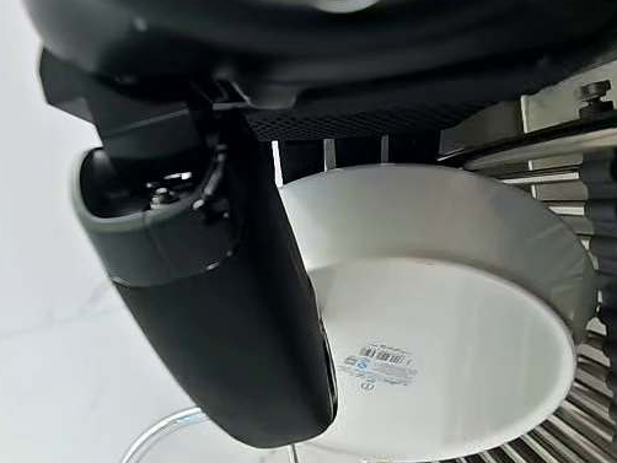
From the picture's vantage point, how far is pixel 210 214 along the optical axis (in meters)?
0.058

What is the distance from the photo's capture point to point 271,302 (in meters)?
0.069

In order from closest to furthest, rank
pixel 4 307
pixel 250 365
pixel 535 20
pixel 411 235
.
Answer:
pixel 535 20 → pixel 250 365 → pixel 411 235 → pixel 4 307

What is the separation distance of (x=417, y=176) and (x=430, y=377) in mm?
88

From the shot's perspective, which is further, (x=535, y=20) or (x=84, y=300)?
(x=84, y=300)

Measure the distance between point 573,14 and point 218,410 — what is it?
0.304ft

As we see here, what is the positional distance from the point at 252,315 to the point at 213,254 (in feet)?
0.048

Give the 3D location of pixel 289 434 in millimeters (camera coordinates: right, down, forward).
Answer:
(-5, 48, 88)

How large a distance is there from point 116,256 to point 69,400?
22.09 inches

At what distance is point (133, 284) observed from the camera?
0.063 m

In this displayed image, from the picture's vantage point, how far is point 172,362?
7.4cm

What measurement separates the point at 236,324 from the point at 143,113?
1.55 inches

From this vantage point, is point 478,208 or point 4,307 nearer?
point 478,208

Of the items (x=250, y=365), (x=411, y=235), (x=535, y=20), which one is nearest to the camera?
(x=535, y=20)

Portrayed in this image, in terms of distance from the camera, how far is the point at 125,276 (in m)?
0.062

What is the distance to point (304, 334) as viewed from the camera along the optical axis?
3.04 inches

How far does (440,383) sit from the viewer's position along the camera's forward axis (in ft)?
0.522

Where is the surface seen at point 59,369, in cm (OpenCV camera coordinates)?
(-32.7, 18.1, 48.4)

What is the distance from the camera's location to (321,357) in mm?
85

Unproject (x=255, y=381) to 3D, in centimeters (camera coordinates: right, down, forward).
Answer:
(-1.1, 3.1, 7.7)

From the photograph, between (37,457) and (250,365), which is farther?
(37,457)

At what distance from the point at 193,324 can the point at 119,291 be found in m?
0.014

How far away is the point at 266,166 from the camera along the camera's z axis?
6.9 centimetres
